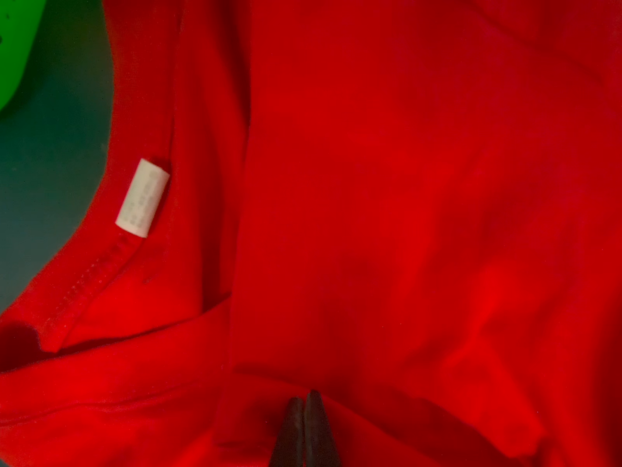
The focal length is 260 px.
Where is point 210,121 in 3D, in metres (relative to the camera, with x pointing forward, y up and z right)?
(0.094, 0.038, -0.037)

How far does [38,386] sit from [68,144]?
90 mm

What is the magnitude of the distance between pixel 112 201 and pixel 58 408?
7.8 centimetres

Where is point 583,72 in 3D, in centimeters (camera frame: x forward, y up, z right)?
(8.2, 4.5, 8.1)

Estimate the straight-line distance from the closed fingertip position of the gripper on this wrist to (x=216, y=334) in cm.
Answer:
3.7

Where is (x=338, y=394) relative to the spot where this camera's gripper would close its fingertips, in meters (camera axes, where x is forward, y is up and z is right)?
(0.007, -0.005, 0.015)

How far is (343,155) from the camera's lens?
0.092 meters

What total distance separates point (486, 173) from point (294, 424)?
9.6 cm

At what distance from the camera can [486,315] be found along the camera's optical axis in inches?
3.71

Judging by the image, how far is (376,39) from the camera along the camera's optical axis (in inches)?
3.38

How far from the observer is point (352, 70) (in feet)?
0.287

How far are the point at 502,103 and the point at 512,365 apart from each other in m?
0.084

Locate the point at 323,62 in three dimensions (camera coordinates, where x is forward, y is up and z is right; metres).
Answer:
(0.088, 0.052, 0.004)

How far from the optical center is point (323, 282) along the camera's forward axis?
0.097m

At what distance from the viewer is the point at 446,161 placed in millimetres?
91

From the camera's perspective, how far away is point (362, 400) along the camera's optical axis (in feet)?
0.327

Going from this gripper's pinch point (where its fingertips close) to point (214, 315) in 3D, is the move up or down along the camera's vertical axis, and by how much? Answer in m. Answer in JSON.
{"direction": "up", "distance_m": 0.024}

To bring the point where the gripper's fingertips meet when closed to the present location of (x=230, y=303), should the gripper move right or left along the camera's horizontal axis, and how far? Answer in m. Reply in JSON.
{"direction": "left", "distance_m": 0.027}

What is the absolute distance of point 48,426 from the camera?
0.096m

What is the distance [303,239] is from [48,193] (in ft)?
0.361

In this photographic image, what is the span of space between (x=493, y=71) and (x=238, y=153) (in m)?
0.086

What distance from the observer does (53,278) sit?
98mm
